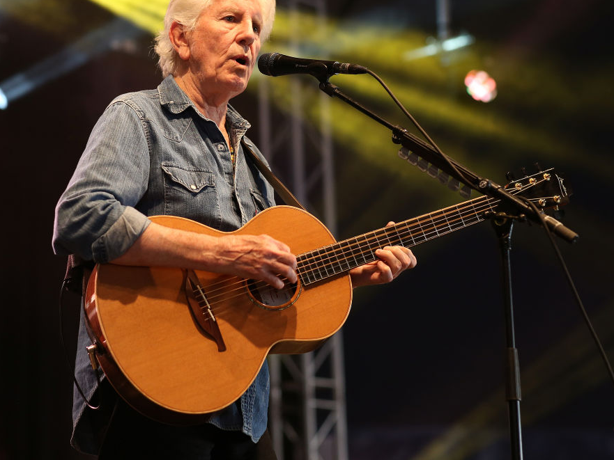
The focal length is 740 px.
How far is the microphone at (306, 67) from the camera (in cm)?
266.2
